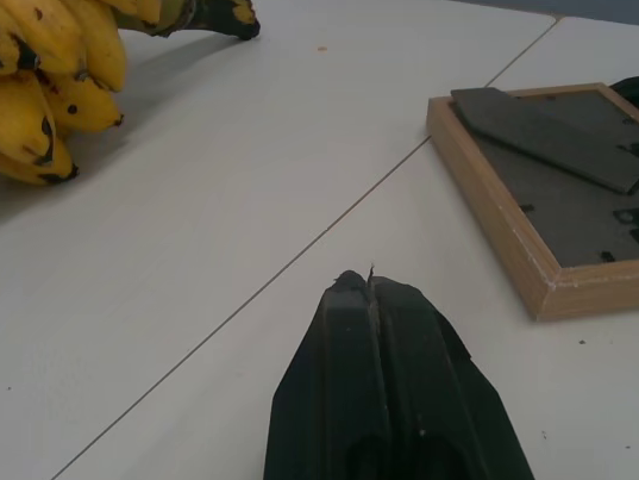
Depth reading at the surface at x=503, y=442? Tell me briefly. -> About 60 mm.
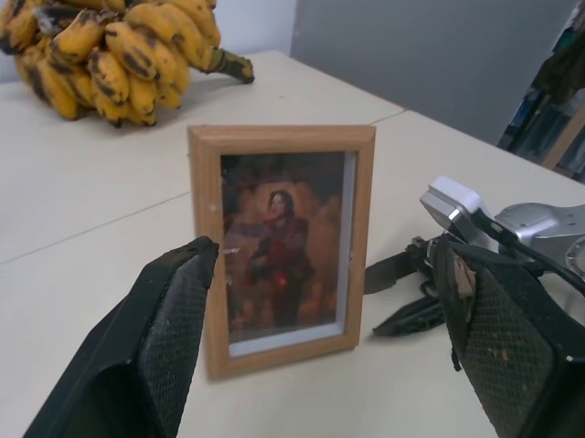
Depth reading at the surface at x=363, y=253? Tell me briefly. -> About 242 mm.
